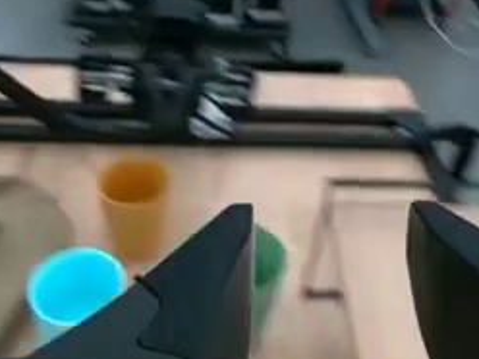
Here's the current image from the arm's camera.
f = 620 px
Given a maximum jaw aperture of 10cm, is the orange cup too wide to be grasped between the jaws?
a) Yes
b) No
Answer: b
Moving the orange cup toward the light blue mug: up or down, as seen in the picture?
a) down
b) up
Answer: a
